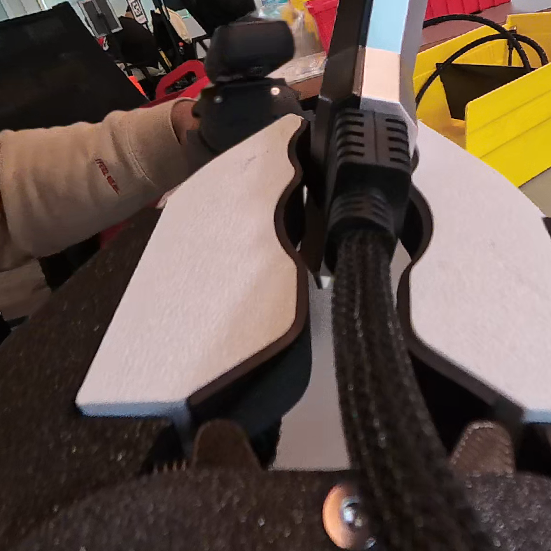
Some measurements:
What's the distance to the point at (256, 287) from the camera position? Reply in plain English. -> Seen from the camera, the point at (256, 287) lies at a depth of 8.3 centimeters.
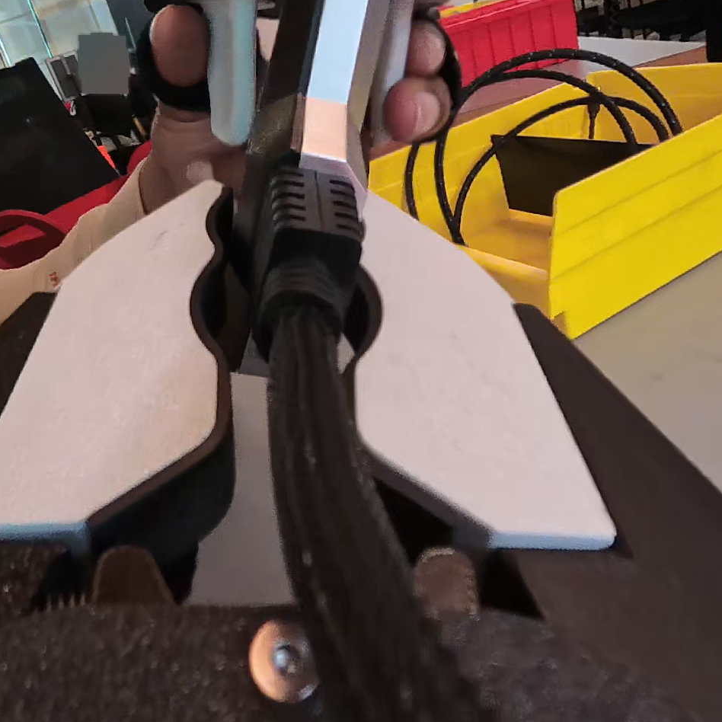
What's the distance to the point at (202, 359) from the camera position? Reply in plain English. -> Seen from the camera, the point at (202, 359) lies at a depth of 8.2 centimeters.
